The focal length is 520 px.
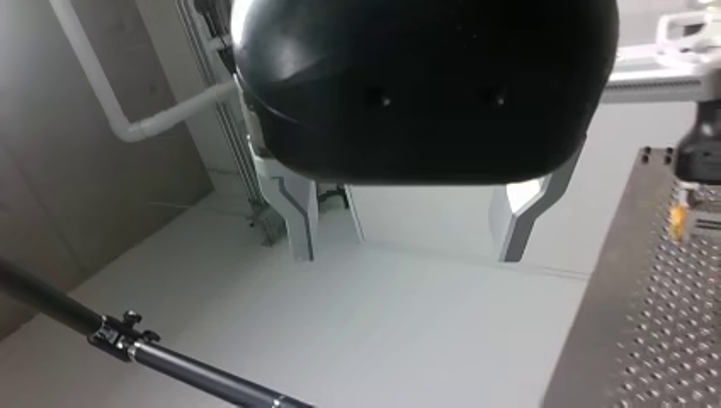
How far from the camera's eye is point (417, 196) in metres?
1.759

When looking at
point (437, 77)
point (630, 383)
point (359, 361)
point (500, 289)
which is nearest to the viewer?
point (437, 77)

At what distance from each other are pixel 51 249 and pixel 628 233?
7.402ft

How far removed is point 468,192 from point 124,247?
171.4 centimetres

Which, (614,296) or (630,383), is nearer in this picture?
(630,383)

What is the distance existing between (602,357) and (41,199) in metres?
2.269

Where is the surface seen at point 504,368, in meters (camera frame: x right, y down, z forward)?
(0.371, 0.407, 1.381)

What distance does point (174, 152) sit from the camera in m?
2.667

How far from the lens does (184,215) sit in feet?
8.698

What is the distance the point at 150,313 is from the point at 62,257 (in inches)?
23.48

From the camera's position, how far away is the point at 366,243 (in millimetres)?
2036

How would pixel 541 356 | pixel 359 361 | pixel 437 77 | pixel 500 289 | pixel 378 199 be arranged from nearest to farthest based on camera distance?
pixel 437 77 < pixel 541 356 < pixel 359 361 < pixel 500 289 < pixel 378 199

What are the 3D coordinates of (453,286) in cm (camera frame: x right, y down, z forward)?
(29.2, 23.5, 170.9)

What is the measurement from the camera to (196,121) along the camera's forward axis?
2.656m

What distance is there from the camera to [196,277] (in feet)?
6.870

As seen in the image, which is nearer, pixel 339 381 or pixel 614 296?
pixel 614 296

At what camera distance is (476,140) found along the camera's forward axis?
0.094 m

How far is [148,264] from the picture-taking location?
2286 millimetres

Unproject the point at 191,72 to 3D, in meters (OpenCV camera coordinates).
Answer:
(-0.796, -0.658, 2.381)

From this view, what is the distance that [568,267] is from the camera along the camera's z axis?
1.598m

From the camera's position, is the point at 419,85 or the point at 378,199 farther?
the point at 378,199

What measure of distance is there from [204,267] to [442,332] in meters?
1.093

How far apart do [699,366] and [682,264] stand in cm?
15.2
